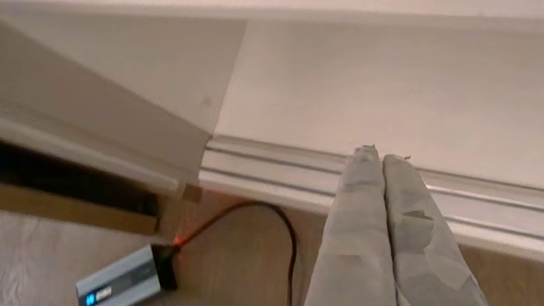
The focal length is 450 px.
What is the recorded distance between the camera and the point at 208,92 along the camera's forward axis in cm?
88.4

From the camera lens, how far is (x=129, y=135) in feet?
2.539

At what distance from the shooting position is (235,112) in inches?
36.01

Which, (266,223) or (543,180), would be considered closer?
(543,180)

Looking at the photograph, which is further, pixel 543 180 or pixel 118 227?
pixel 118 227

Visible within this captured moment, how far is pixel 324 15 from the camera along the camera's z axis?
1.052 ft

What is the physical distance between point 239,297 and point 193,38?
0.486 meters

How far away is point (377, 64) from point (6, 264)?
41.80 inches

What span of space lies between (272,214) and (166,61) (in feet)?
1.109

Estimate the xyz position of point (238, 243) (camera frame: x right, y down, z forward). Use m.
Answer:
(-0.065, 0.183, 0.910)

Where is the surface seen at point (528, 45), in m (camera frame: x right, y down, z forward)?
(0.407, -0.172, 0.679)

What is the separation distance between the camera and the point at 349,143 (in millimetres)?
782

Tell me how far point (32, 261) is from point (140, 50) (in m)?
0.730

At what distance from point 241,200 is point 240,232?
0.218 ft

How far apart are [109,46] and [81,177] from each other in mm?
340

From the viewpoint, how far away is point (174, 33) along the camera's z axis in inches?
31.20

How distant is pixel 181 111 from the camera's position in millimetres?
847

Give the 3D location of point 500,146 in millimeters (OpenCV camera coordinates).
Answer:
(355, -12, 660)

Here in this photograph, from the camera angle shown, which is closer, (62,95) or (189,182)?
(62,95)

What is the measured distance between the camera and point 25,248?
3.974 ft

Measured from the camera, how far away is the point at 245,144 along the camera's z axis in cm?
88.8
